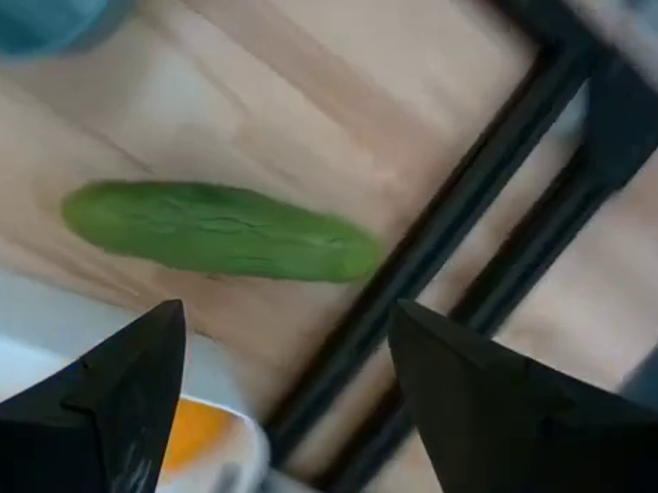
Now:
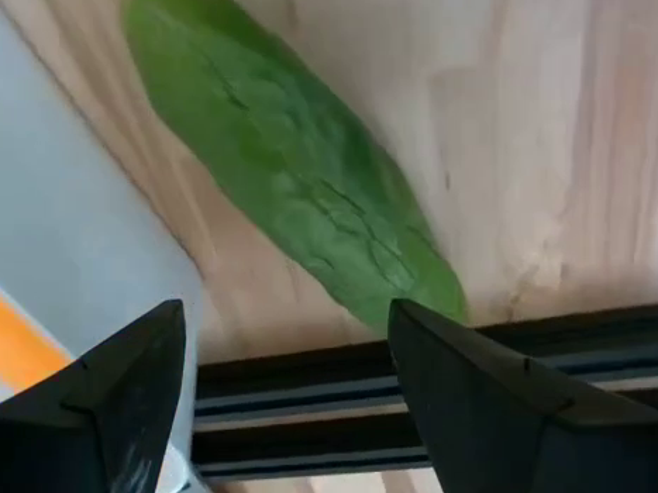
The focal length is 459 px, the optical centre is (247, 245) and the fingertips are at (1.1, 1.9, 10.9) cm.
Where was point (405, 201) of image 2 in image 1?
[261, 200]
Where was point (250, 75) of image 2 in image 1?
[134, 201]
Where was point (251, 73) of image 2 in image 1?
[134, 200]
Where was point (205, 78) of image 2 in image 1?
[120, 220]
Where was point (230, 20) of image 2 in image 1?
[111, 187]
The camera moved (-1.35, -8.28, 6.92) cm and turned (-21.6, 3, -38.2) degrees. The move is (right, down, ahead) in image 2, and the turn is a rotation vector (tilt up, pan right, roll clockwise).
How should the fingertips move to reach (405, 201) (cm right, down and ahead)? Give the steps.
Same point in image 1: (261, 200)
Lens distortion: small
With the camera's turn undone = (261, 200) rotated by (21.6, -3, 38.2) degrees = (326, 37)
Shift in y = 37 - 201 = -164 px
Pixels from centre = 37 - 245 = -208 px
Depth = (focal length * move down - pixels from centre * move ahead) / shift = (459 * (-8.28) - (-208) * 6.92) / (-164) = (-3800.52 - (-1439.36)) / (-164) = -2361.16 / (-164) = 14.4 cm
Right of the camera = (x - centre x) * depth / focal length = (405 - 247) * 14.4 / 459 = 5.0 cm
Down from the camera = (y - centre y) * depth / focal length = (201 - 245) * 14.4 / 459 = -1.4 cm
From the fingertips = (right, down, depth) - fingertips = (5.0, -1.4, 14.4) - (1.1, 1.9, 10.9) = (3.9, -3.3, 3.5) cm
Would closing now pinch that exact spot? no
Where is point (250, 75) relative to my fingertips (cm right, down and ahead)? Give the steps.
Same point in image 1: (134, 201)
Lens distortion: small
With the camera's turn undone = (134, 201) rotated by (21.6, -3, 38.2) degrees = (213, -61)
Shift in y = -61 - 75 = -136 px
Pixels from centre = -61 - 245 = -306 px
Depth = (focal length * move down - pixels from centre * move ahead) / shift = (459 * (-8.28) - (-306) * 6.92) / (-136) = (-3800.52 - (-2117.52)) / (-136) = -1683 / (-136) = 12.4 cm
Right of the camera = (x - centre x) * depth / focal length = (250 - 247) * 12.4 / 459 = 0.1 cm
Down from the camera = (y - centre y) * depth / focal length = (75 - 245) * 12.4 / 459 = -4.6 cm
From the fingertips = (right, down, depth) - fingertips = (0.1, -4.6, 12.4) - (1.1, 1.9, 10.9) = (-1.0, -6.5, 1.5) cm
Would closing now pinch that exact spot? no
